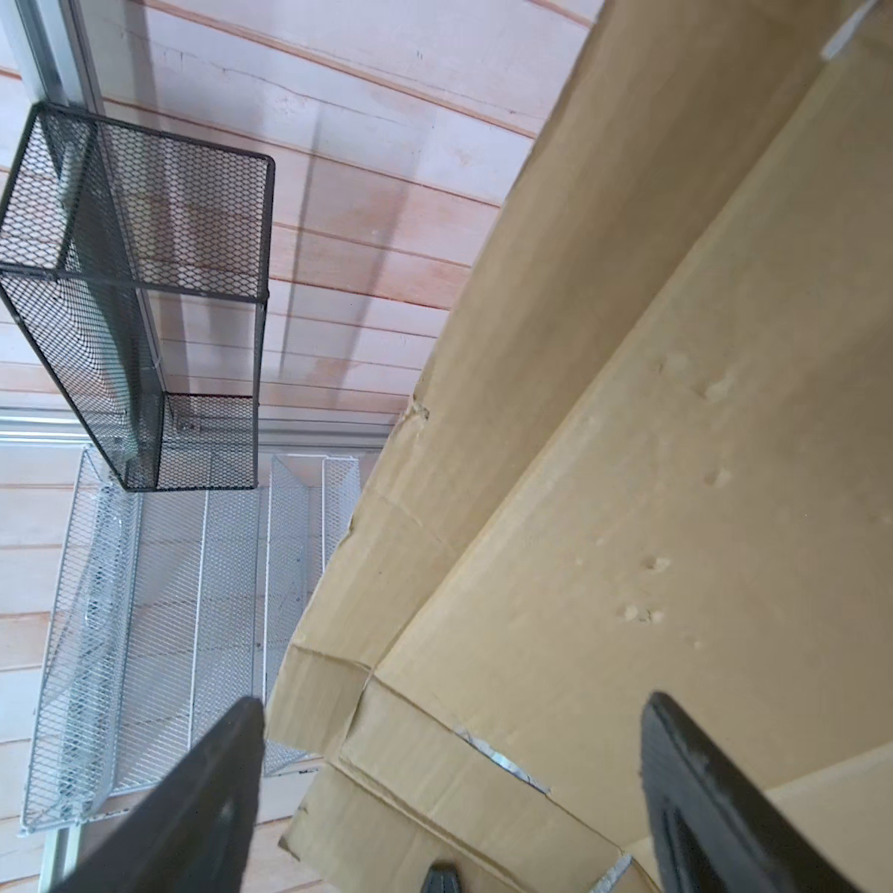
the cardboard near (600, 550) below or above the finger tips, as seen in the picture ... above
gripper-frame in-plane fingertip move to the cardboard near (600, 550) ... right: 5.5cm and down: 2.5cm
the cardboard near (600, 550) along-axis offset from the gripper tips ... 7.8cm
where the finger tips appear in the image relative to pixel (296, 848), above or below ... above
